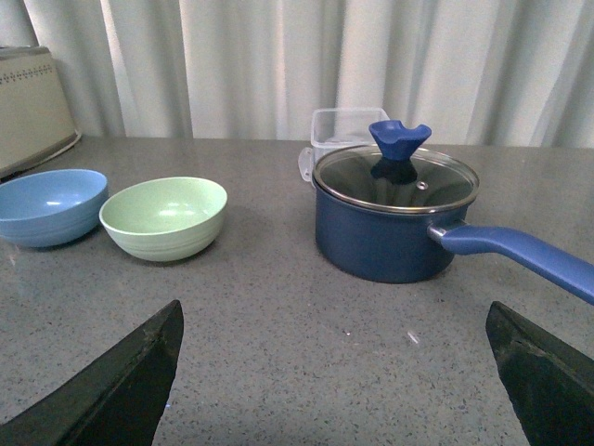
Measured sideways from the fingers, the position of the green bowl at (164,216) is seventeen centimetres left.
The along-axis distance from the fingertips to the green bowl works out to thirty-three centimetres.
